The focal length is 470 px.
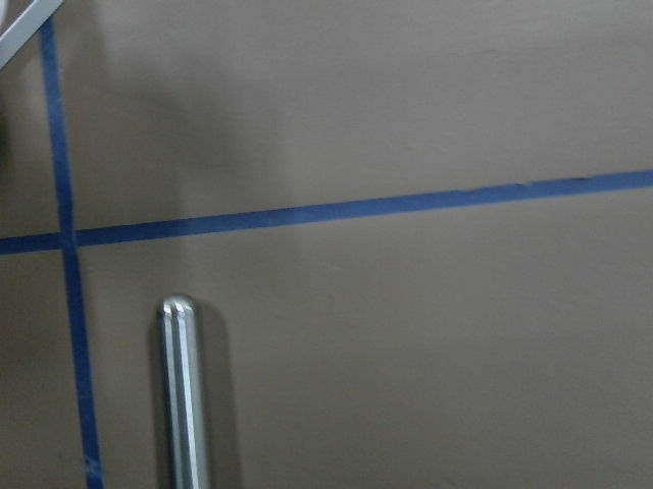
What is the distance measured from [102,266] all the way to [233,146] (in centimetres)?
10.4

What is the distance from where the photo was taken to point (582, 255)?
0.265 metres

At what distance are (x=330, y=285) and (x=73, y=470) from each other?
0.612ft

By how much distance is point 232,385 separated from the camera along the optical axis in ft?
0.899

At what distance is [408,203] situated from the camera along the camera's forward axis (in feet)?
0.884

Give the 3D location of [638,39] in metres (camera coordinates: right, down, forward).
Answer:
(0.174, -0.117, 0.264)

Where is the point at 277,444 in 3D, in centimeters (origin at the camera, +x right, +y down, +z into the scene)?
(-2.9, 11.3, 27.2)

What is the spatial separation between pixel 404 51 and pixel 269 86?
0.079 metres

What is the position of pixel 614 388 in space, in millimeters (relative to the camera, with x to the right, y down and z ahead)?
(160, 79, 263)

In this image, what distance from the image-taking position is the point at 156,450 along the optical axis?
0.276 metres

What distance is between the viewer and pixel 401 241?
270 millimetres

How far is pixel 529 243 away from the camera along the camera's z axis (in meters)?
0.266

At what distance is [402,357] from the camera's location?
0.269 meters

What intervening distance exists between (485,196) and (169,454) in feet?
0.741

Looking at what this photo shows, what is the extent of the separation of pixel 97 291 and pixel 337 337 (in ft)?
0.469

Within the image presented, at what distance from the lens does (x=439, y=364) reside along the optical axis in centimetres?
26.8

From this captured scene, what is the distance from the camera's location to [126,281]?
278 mm

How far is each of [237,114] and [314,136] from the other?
0.047m
